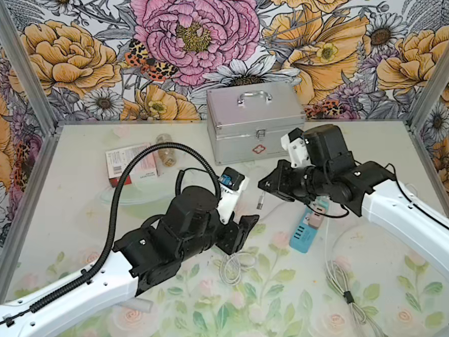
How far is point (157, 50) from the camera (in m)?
1.07
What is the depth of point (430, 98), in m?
1.18
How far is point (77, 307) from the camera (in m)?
0.47
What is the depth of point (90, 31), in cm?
101.9
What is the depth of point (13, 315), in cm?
44.2
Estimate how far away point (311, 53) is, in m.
1.08
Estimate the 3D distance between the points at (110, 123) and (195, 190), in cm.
78.1
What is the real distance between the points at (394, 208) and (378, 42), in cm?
66.6
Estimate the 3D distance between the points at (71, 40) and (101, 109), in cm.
25.9
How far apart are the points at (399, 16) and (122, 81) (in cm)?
78.5
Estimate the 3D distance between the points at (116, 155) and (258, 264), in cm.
50.0
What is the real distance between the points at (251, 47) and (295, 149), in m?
0.41
